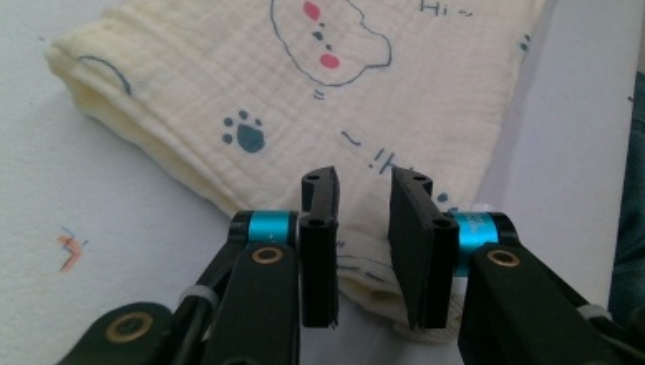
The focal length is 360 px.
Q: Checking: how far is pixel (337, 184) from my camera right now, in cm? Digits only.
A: 9.7
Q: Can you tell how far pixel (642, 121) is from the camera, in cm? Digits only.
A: 25.4
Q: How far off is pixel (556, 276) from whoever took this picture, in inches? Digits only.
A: 2.6
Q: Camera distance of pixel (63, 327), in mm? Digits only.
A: 95
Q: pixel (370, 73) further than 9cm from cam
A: Yes
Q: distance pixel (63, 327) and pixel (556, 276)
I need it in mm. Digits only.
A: 117
